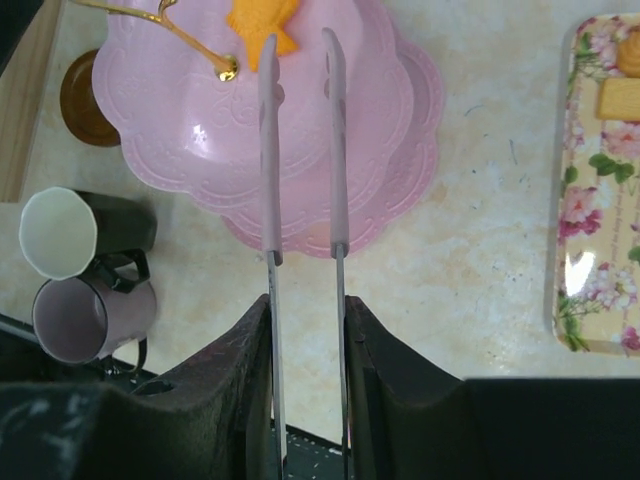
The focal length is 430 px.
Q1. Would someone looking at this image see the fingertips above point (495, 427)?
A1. yes

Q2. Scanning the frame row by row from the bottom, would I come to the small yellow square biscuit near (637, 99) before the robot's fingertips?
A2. no

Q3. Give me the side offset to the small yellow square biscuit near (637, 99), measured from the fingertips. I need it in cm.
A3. 27.3 centimetres to the right

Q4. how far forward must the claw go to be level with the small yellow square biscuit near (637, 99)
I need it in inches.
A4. roughly 9.8 inches

